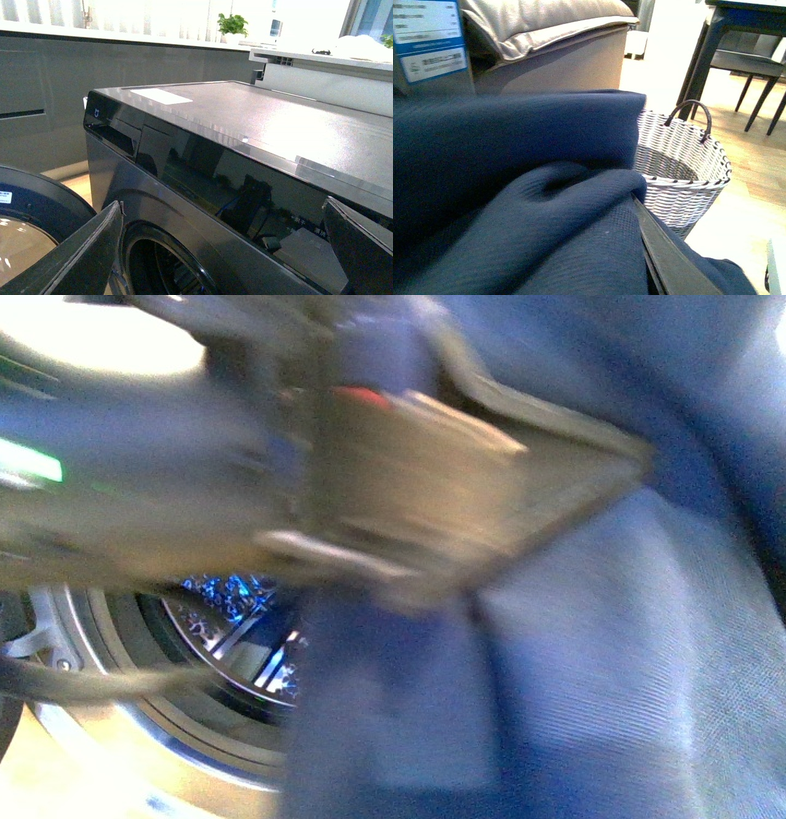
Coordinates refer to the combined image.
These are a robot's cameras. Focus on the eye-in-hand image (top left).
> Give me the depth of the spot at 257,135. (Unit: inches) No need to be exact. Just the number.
14
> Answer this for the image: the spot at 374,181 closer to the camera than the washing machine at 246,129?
Yes
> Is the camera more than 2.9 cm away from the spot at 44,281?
Yes
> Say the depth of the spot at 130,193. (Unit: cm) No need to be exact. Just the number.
45
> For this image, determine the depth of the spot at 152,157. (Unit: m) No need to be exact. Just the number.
0.39
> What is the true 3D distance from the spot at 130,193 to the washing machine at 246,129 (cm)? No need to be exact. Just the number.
24
